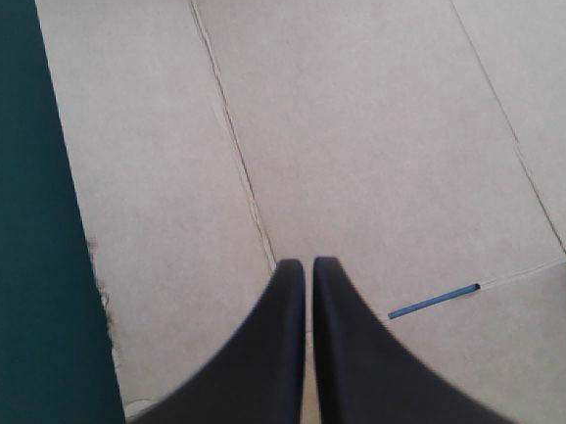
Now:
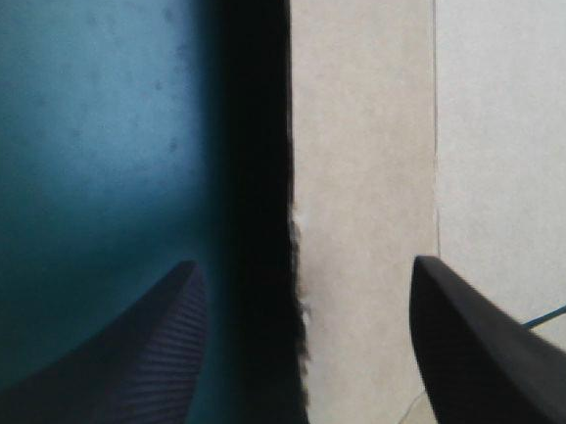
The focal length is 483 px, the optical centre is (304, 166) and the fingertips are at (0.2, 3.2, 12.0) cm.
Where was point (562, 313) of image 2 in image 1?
[447, 299]
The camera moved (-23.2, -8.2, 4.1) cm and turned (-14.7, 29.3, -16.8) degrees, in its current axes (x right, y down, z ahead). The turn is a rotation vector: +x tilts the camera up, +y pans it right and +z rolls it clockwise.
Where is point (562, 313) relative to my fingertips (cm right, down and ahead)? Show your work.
Match in image 1: (447, 299)
Lens distortion: small
Corrected for the turn = (447, 299) rotated by (14.7, -29.3, 16.8) degrees = (171, 169)
Parallax in x = 171 - 562 = -391 px
Pixels from centre = 171 - 304 = -133 px
Depth = (focal length * move right - pixels from centre * move ahead) / parallax = (483 * (-23.2) - (-133) * 4.1) / (-391) = (-11205.6 - (-545.3)) / (-391) = -10660.3 / (-391) = 27.3 cm
Right of the camera ~ 14.3 cm
Down from the camera ~ 8.2 cm
From the fingertips = (right, down, depth) - fingertips = (14.3, 8.2, 27.3) - (0.2, 3.2, 12.0) = (14.1, 5.0, 15.3) cm
Between the fingers? no
